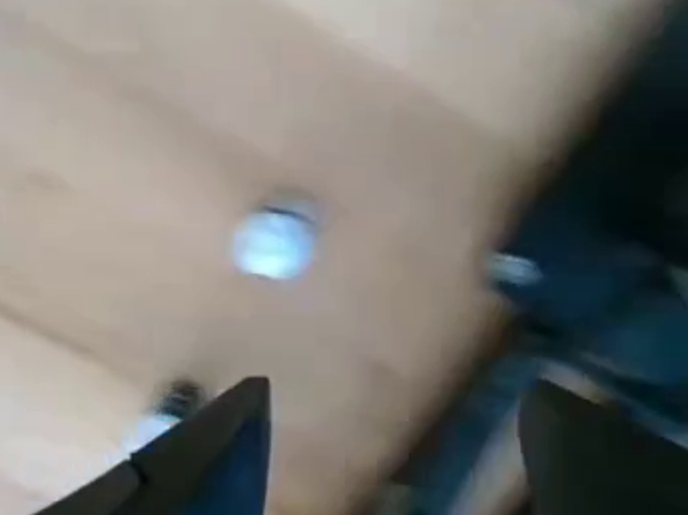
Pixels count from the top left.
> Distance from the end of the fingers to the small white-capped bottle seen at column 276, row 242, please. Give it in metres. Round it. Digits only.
0.10
